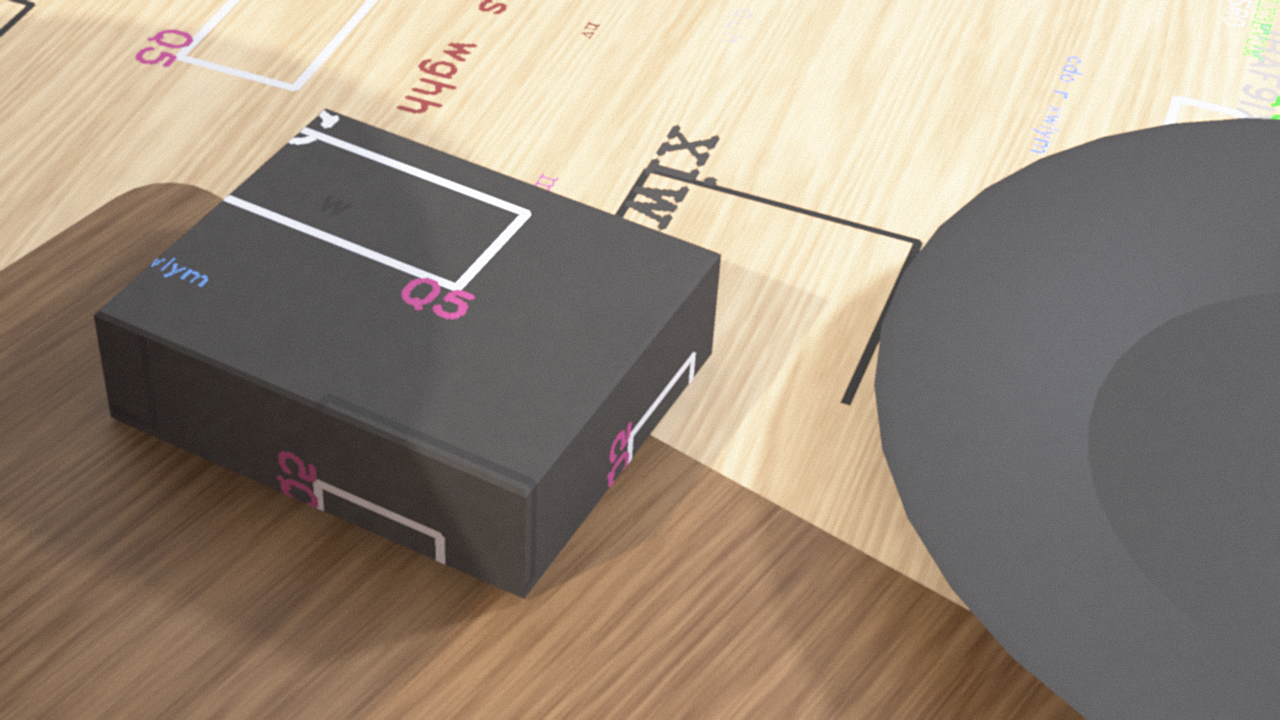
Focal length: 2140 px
Prompt: Distance, the box @ (413, 345) to point (1264, 666)? Report lengths in cm. Reply in plain English.
Response: approx 15.5cm

Prompt: Checking: how far is point (1207, 504) from my camera right now? Report lengths in cm. Reply in plain English.
Response: Depth: 38.7cm.

Prompt: Depth to point (135, 334), please. Report lengths in cm. Reply in plain English.
Response: About 37.5cm.

Prompt: Report the depth value at the box @ (413, 345). Report lengths in cm. Reply in plain English.
Response: Close to 37.5cm.

Prompt: Check: point (442, 273) nearer than 30cm to camera?
Response: No

Prompt: What distance is point (382, 368) from the camera at? Report lengths in cm. Reply in plain English.
Response: 37.0cm, roughly.

Prompt: I'd like to know the distance between point (281, 711) and point (442, 273). Report lengths in cm. Reply in plain English.
Response: About 8.7cm.

